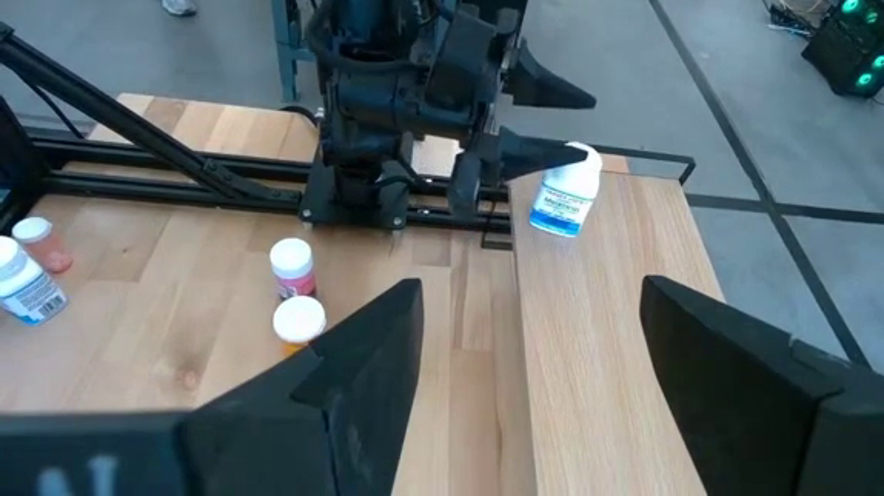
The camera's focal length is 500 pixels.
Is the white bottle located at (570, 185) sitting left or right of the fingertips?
right
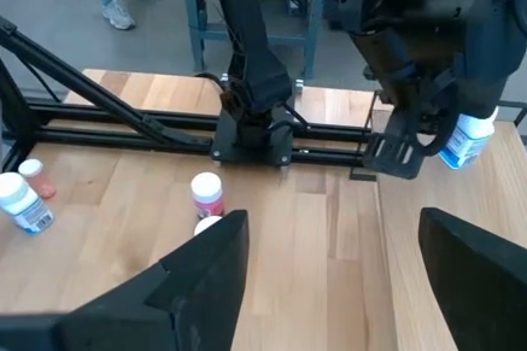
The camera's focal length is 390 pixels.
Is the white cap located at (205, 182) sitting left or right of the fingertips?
left
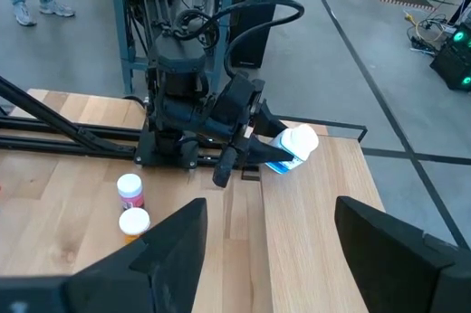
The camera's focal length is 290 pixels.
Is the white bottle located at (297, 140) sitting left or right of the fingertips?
right
